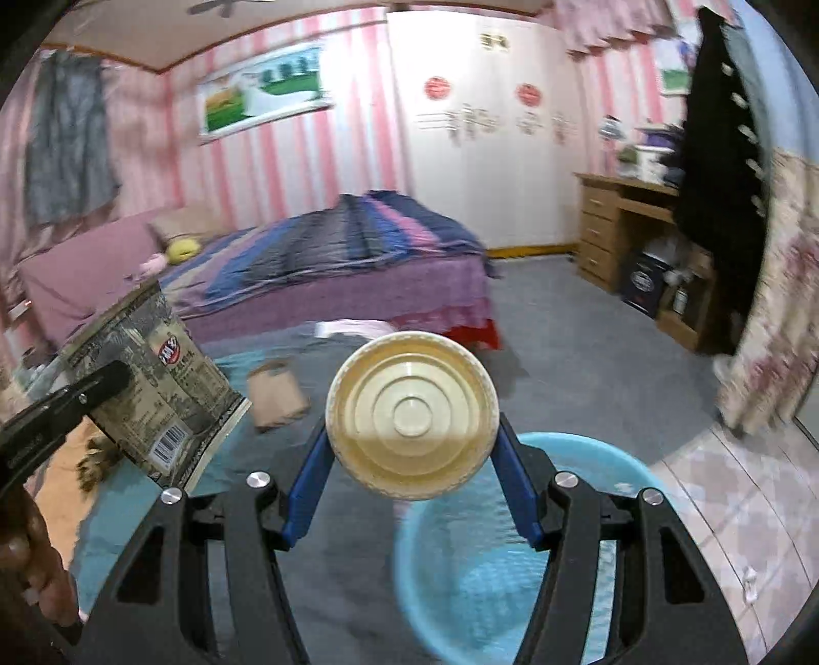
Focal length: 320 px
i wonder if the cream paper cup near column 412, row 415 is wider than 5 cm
Yes
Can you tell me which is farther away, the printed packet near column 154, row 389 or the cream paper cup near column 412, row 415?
The printed packet
